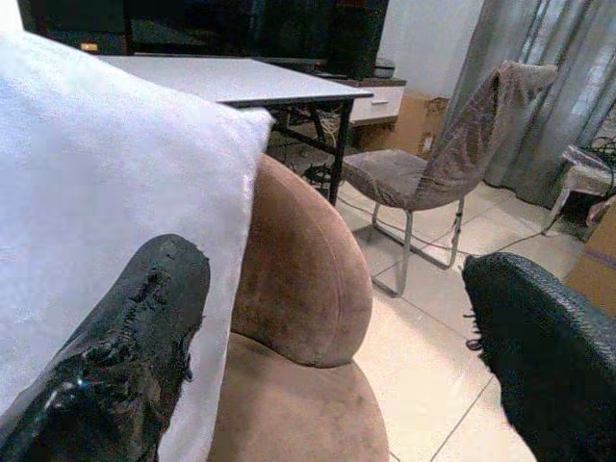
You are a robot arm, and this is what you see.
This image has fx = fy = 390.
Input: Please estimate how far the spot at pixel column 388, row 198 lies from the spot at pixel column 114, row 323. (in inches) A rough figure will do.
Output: Roughly 52 inches.
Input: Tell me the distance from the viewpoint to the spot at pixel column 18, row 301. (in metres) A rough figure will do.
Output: Its depth is about 0.20 metres.
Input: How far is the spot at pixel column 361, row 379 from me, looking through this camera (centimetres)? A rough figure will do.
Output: The depth is 70 centimetres.
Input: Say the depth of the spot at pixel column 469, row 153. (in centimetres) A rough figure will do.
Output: 120 centimetres.
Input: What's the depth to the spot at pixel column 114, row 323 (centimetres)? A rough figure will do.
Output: That's 6 centimetres.
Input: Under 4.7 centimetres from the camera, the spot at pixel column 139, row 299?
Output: nope
